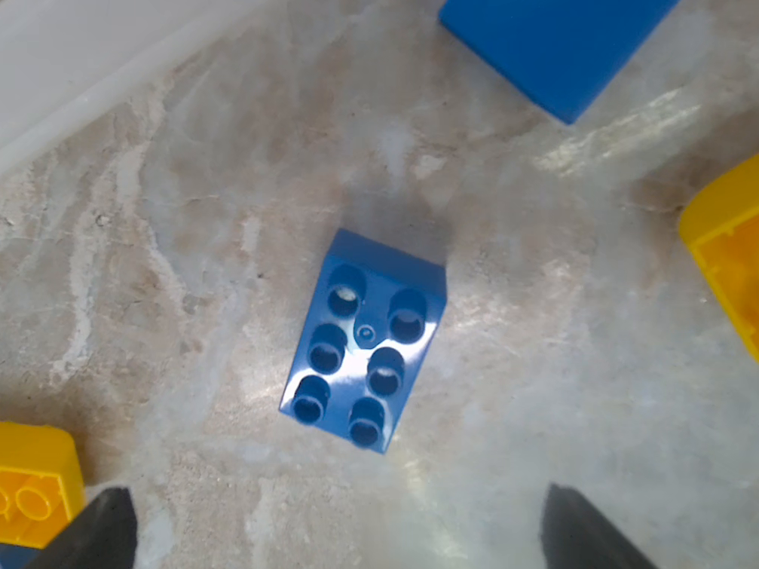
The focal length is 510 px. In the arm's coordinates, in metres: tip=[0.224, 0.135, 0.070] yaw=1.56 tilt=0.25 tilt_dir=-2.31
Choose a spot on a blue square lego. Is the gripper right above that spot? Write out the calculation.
Blue square lego: at (379, 301)
Going straight down, the gripper lands at: (381, 394)
Gap right in the image ≈ -0.001 m
Gap up in the image ≈ 0.022 m
Image right, in the arm's axes = (cos(yaw), sin(yaw)) = (cos(1.56), sin(1.56)) = (0.011, 1.000)
Image up, in the arm's axes = (-sin(yaw), cos(yaw)) = (-1.000, 0.011)
Move = gap right × image right + gap up × image up = -0.001 × (0.011, 1.000) + 0.022 × (-1.000, 0.011) = (-0.022, -0.001) m
Goal = tip + move = (0.224, 0.135) + (-0.022, -0.001) = (0.202, 0.134) m
Length of the move = √((-0.022)² + (-0.001)²) = 0.022 m
Lined up (within 0.02 m)? 0.022 ≥ 0.02, so no
